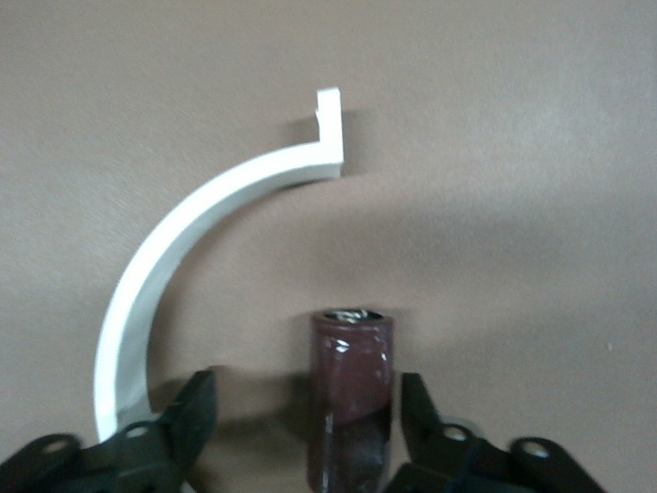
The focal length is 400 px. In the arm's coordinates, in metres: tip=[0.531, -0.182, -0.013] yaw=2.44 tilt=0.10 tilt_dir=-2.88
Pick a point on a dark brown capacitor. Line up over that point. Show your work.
Dark brown capacitor: at (352, 395)
Spot straight below the gripper: (306, 401)
Offset right in the picture: about 0.016 m
Offset up in the picture: about 0.015 m
Picture right, in the arm's axes = (cos(yaw), sin(yaw)) = (cos(2.44), sin(2.44)) = (-0.764, 0.645)
Picture up, in the arm's axes = (-sin(yaw), cos(yaw)) = (-0.645, -0.764)
Move = offset right * picture right + offset up * picture up = 0.016 * (-0.764, 0.645) + 0.015 * (-0.645, -0.764) = (-0.022, -0.001) m
Goal = tip + move = (0.531, -0.182) + (-0.022, -0.001) = (0.509, -0.183) m
Length of the move = sqrt((-0.022)^2 + (-0.001)^2) = 0.022 m
Lined up before moving (within 0.02 m)? 0.022 >= 0.02, so no
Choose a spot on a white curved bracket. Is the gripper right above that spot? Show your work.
White curved bracket: at (154, 277)
Spot straight below the gripper: (306, 401)
Offset right in the picture: about -0.049 m
Offset up in the picture: about 0.055 m
Picture right, in the arm's axes = (cos(yaw), sin(yaw)) = (cos(2.44), sin(2.44)) = (-0.764, 0.645)
Picture up, in the arm's axes = (-sin(yaw), cos(yaw)) = (-0.645, -0.764)
Move = offset right * picture right + offset up * picture up = -0.049 * (-0.764, 0.645) + 0.055 * (-0.645, -0.764) = (0.002, -0.074) m
Goal = tip + move = (0.531, -0.182) + (0.002, -0.074) = (0.533, -0.256) m
Length of the move = sqrt(0.002^2 + (-0.074)^2) = 0.074 m
Lined up (within 0.02 m)? 0.074 >= 0.02, so no
